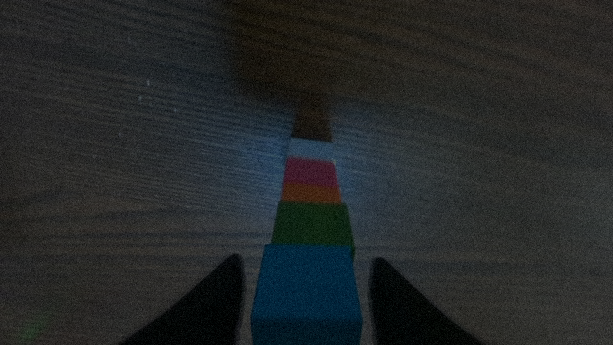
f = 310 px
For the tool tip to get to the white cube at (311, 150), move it 0 cm to the right, 0 cm up and 9 cm forward.
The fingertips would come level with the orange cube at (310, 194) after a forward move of 3 cm.
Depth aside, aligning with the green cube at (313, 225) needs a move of 0 cm to the right and 1 cm up.
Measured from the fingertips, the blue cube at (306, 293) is 3 cm away.
